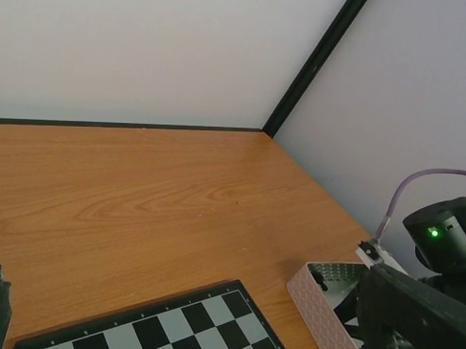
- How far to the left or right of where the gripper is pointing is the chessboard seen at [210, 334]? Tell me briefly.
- Looks like 3.1 centimeters to the right.
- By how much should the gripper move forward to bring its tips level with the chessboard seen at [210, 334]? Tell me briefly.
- Still 21.5 centimeters.
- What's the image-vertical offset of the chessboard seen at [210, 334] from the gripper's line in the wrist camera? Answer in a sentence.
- Go 27.7 centimeters down.
